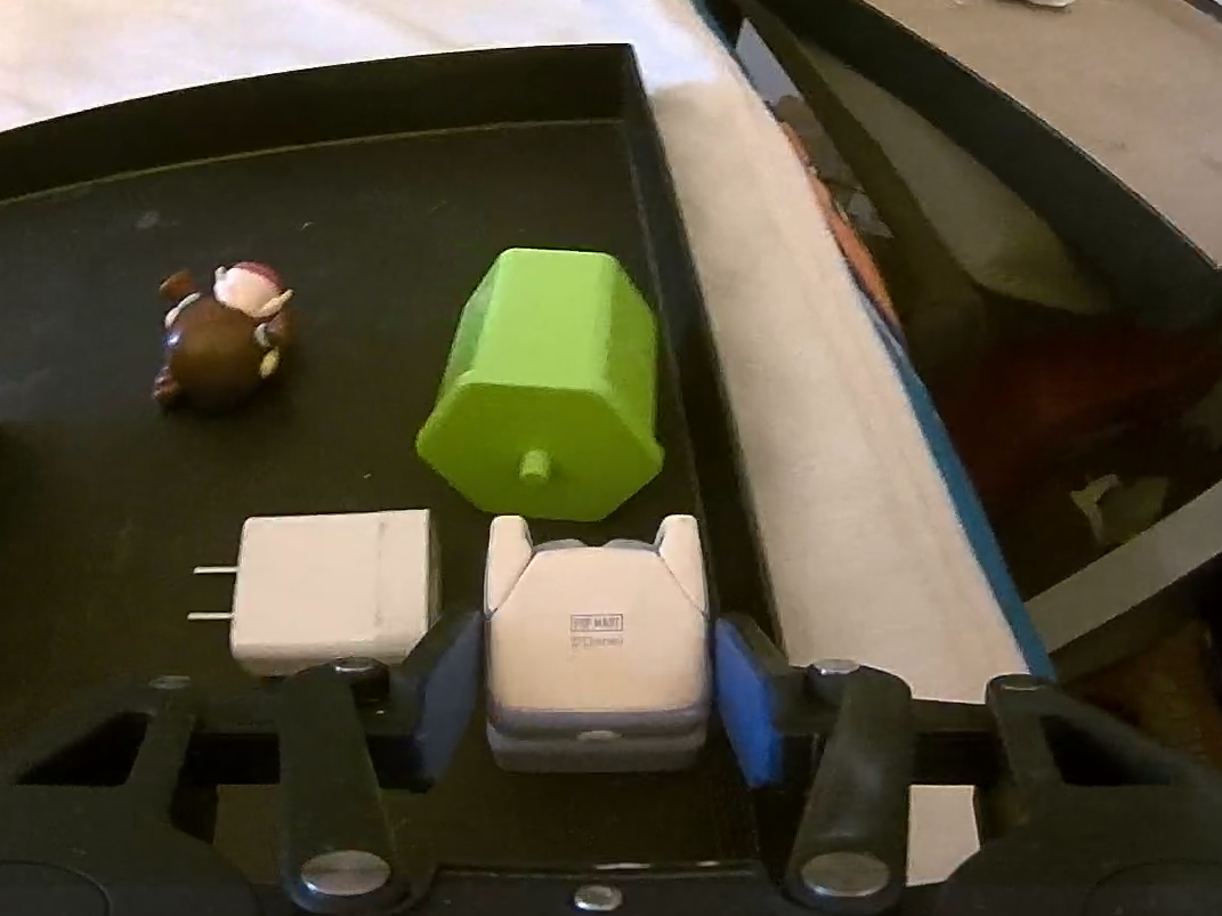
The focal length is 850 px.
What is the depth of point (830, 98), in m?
0.379
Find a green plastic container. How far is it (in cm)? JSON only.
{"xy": [545, 410], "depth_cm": 18.2}
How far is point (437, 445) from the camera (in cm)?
19.3
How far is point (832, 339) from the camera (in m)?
0.237
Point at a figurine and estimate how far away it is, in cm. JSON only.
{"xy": [221, 348], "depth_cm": 21.5}
